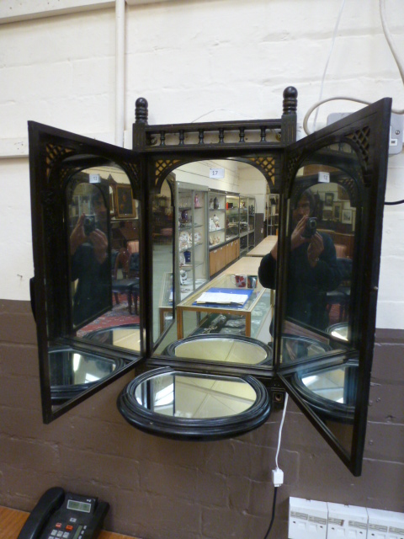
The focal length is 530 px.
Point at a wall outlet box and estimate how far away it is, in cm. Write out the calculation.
Position in the image: (347, 521)
Opposite edges: (328, 519), (367, 524)
Apparent size = √((367 − 328)² + (524 − 519)²) = 39 px
Actual size ≈ 8.4 cm
Distance from the camera = focal length × actual size / apparent size = 530 × 8.4 / 39 = 114.2 cm
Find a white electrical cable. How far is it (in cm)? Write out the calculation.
Position in the image: (280, 429)
Opposite edges: (276, 468), (287, 393)
Apparent size = √((287 − 276)² + (468 − 393)²) = 76 px
Actual size ≈ 16.6 cm
Distance from the camera = focal length × actual size / apparent size = 530 × 16.6 / 76 = 115.8 cm
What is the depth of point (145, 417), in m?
0.970
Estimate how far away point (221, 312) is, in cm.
132.9
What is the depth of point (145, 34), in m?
1.150
